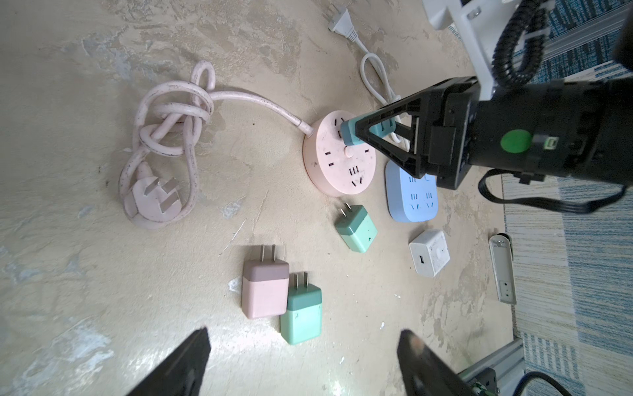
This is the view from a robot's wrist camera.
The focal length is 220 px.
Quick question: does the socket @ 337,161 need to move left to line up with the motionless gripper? yes
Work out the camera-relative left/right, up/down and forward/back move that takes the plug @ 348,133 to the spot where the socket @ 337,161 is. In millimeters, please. 11 millimeters to the left, 27 millimeters down, 17 millimeters forward
